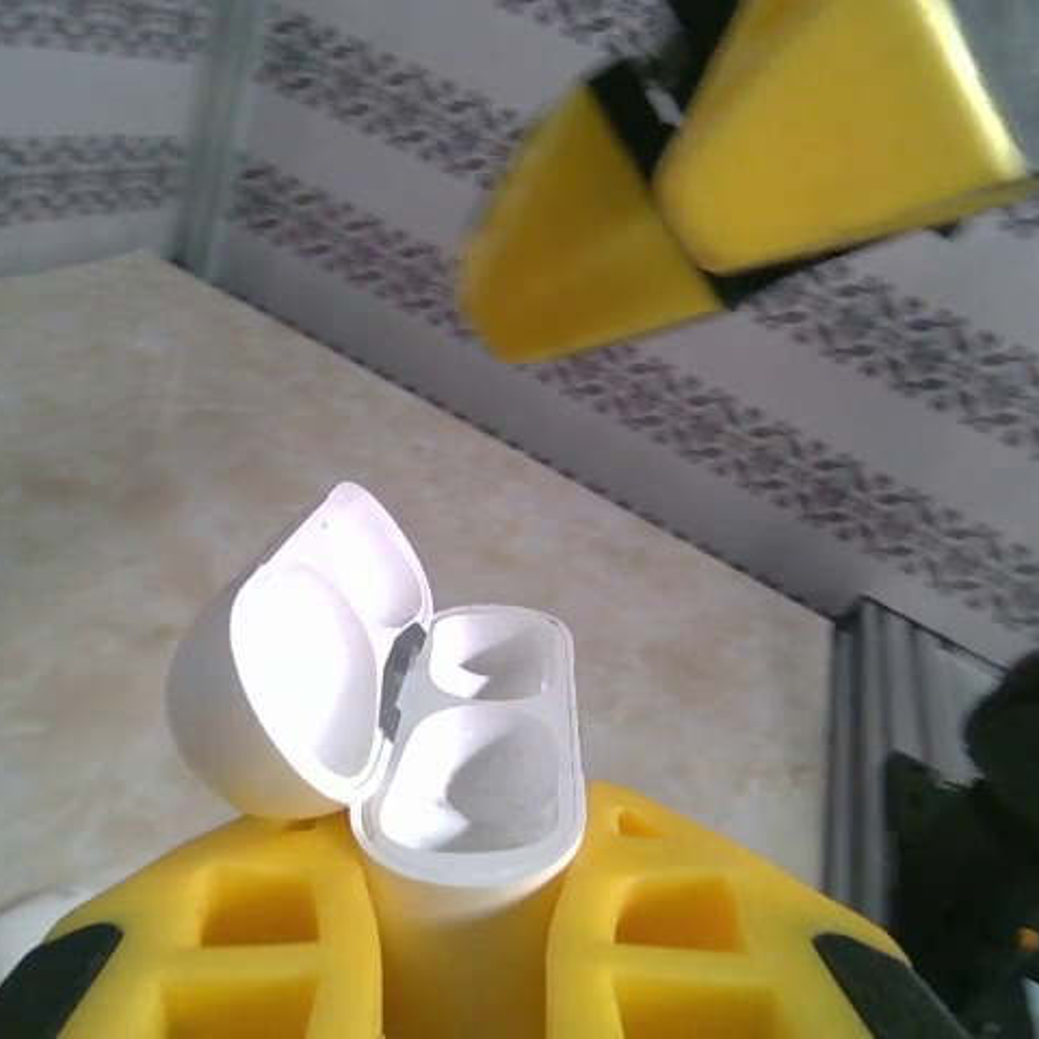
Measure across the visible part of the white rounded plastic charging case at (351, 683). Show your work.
Real size: about 3.8 cm
Edge pixels: (218, 593), (580, 838)
Apparent size = sqrt((580 - 218)^2 + (838 - 593)^2) = 437 px
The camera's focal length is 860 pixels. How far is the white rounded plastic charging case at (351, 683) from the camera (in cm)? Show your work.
Depth = focal length * real size / apparent size = 860 * 3.8 / 437 = 7.5 cm
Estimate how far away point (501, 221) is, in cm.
17.3
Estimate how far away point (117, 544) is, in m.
0.477
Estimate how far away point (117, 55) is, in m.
0.683
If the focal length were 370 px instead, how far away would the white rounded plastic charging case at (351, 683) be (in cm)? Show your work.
Depth = focal length * real size / apparent size = 370 * 3.8 / 437 = 3.2 cm
